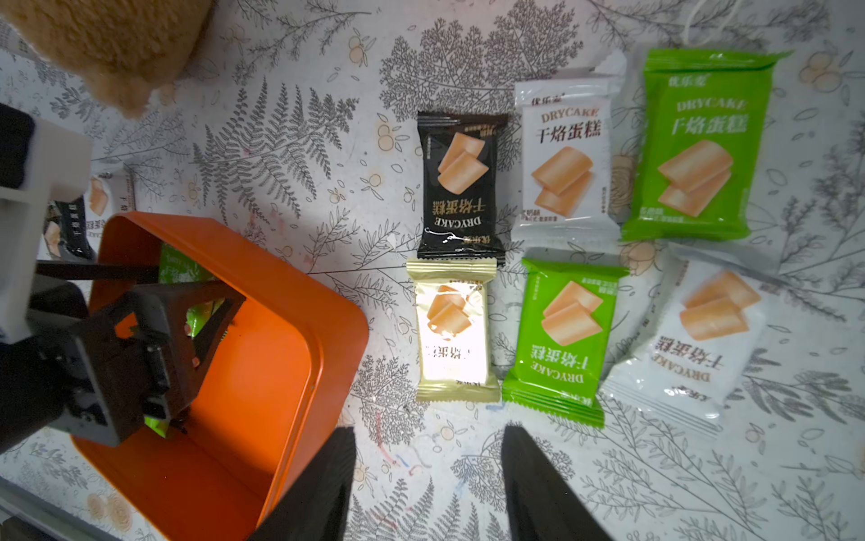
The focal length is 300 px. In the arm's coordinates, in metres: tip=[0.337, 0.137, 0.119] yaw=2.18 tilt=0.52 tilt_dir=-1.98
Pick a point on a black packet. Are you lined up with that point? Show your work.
Black packet: at (457, 235)
Spot straight below the gripper: (473, 358)
Error right in the picture ≈ -0.009 m
Error up in the picture ≈ 0.067 m
Picture right, in the arm's axes = (cos(yaw), sin(yaw)) = (cos(2.18), sin(2.18)) = (-0.572, 0.820)
Picture up, in the arm's axes = (-sin(yaw), cos(yaw)) = (-0.820, -0.572)
Move = error right * picture right + error up * picture up = -0.009 * (-0.572, 0.820) + 0.067 * (-0.820, -0.572) = (-0.050, -0.046) m
New position = tip + move = (0.337, 0.137) + (-0.050, -0.046) = (0.287, 0.091) m
Distance to move = sqrt((-0.050)^2 + (-0.046)^2) = 0.068 m
Lined up (within 0.02 m)? 0.068 >= 0.02, so no
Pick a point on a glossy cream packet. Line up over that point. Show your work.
Glossy cream packet: at (457, 376)
Spot straight below the gripper: (473, 358)
Error right in the picture ≈ -0.009 m
Error up in the picture ≈ -0.012 m
Picture right, in the arm's axes = (cos(yaw), sin(yaw)) = (cos(2.18), sin(2.18)) = (-0.572, 0.820)
Picture up, in the arm's axes = (-sin(yaw), cos(yaw)) = (-0.820, -0.572)
Move = error right * picture right + error up * picture up = -0.009 * (-0.572, 0.820) + (-0.012) * (-0.820, -0.572) = (0.015, -0.001) m
New position = tip + move = (0.337, 0.137) + (0.015, -0.001) = (0.352, 0.136) m
Distance to move = sqrt(0.015^2 + (-0.001)^2) = 0.015 m
Lined up already (within 0.02 m)? 0.015 < 0.02, so yes
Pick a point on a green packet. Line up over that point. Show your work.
Green packet: at (707, 89)
Spot straight below the gripper: (473, 358)
Error right in the picture ≈ 0.108 m
Error up in the picture ≈ 0.127 m
Picture right, in the arm's axes = (cos(yaw), sin(yaw)) = (cos(2.18), sin(2.18)) = (-0.572, 0.820)
Picture up, in the arm's axes = (-sin(yaw), cos(yaw)) = (-0.820, -0.572)
Move = error right * picture right + error up * picture up = 0.108 * (-0.572, 0.820) + 0.127 * (-0.820, -0.572) = (-0.166, 0.016) m
New position = tip + move = (0.337, 0.137) + (-0.166, 0.016) = (0.171, 0.153) m
Distance to move = sqrt((-0.166)^2 + 0.016^2) = 0.167 m
Lined up already (within 0.02 m)? 0.167 >= 0.02, so no
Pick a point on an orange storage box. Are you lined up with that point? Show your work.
Orange storage box: at (205, 481)
Spot straight below the gripper: (473, 358)
Error right in the picture ≈ -0.220 m
Error up in the picture ≈ -0.116 m
Picture right, in the arm's axes = (cos(yaw), sin(yaw)) = (cos(2.18), sin(2.18)) = (-0.572, 0.820)
Picture up, in the arm's axes = (-sin(yaw), cos(yaw)) = (-0.820, -0.572)
Move = error right * picture right + error up * picture up = -0.220 * (-0.572, 0.820) + (-0.116) * (-0.820, -0.572) = (0.221, -0.114) m
New position = tip + move = (0.337, 0.137) + (0.221, -0.114) = (0.558, 0.023) m
Distance to move = sqrt(0.221^2 + (-0.114)^2) = 0.249 m
Lined up (within 0.02 m)? 0.249 >= 0.02, so no
